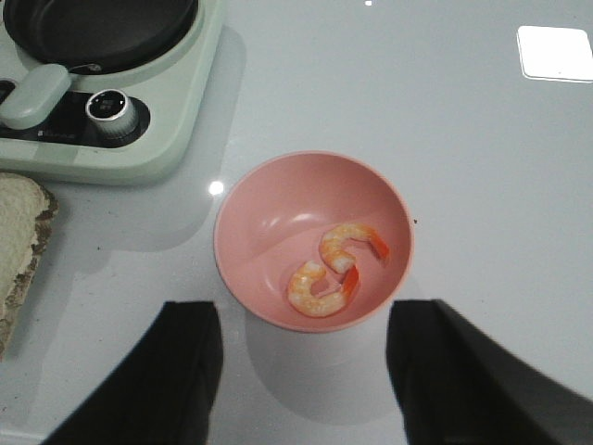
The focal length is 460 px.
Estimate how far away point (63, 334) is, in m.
0.34
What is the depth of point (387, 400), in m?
0.31
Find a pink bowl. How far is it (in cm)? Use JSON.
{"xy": [276, 213], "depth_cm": 35.3}
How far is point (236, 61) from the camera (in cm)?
46.9
